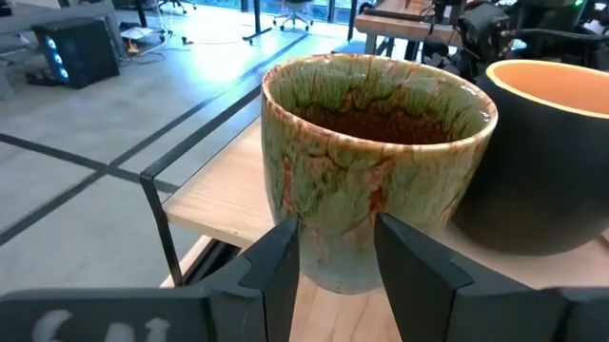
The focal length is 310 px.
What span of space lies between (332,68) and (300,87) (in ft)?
0.07

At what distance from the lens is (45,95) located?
2.45 m

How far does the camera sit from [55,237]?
1.37 meters

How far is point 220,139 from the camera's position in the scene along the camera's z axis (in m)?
2.07

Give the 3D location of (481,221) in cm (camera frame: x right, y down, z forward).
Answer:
(10.8, 3.0, 19.0)

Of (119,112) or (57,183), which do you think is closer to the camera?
(57,183)

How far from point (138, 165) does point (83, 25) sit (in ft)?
4.90

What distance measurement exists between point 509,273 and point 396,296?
14.9 centimetres

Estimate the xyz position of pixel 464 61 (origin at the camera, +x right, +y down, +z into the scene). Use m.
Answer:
(0.189, -0.135, 0.367)

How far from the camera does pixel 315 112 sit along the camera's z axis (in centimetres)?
16.1

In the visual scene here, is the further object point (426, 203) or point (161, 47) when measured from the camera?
point (161, 47)

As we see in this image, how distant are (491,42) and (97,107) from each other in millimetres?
2715

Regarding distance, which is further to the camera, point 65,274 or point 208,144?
point 208,144

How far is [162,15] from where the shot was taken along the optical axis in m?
3.84

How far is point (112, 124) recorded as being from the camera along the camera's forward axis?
2144mm

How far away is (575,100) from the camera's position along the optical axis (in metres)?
0.19

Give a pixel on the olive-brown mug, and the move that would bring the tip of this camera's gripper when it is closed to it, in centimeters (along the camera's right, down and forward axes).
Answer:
[376,171], offset (1.2, -2.0, -1.1)

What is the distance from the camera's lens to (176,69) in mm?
2970

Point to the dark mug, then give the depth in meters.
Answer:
(547, 161), 0.149 meters
